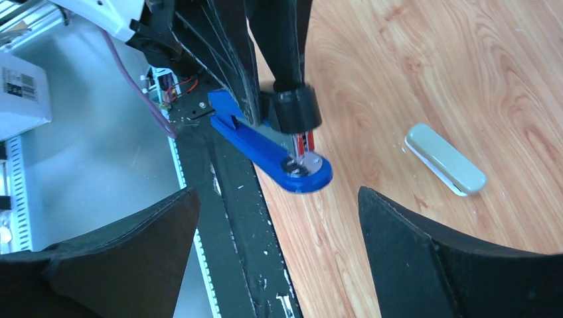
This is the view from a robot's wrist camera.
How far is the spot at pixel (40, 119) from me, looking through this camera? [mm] It's roughly 562 millimeters from the lens.
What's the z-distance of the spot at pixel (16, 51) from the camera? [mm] That's 642 millimeters.
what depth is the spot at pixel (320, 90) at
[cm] Roughly 44.0 centimeters from the viewpoint.
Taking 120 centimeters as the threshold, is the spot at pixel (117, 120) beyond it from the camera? nope
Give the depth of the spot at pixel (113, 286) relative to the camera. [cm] Roughly 7.3 centimeters.
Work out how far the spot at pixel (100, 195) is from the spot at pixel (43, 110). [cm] Best guess: 22.4 centimeters.
